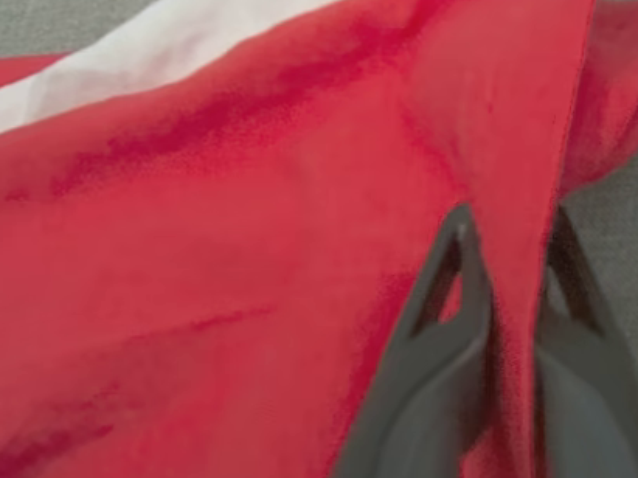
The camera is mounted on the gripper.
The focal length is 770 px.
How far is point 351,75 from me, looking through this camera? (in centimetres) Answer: 13.9 centimetres
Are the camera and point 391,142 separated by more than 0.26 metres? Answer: no
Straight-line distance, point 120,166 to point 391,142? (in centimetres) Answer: 6.8 centimetres
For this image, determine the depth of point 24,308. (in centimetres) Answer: 18.4 centimetres
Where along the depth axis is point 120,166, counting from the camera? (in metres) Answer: 0.174 metres
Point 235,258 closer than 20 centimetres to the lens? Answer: yes
